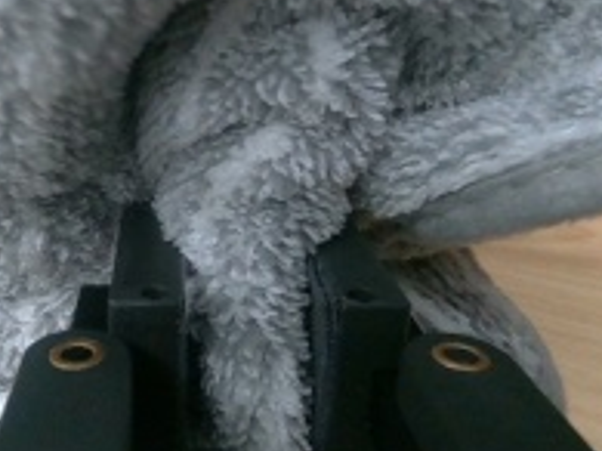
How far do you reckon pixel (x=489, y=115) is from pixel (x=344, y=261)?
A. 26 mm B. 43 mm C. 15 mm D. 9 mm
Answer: A
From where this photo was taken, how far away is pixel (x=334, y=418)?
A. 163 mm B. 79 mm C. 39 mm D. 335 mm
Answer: B
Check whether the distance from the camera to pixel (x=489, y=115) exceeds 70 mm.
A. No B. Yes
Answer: B
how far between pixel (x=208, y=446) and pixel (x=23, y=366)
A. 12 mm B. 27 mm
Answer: B
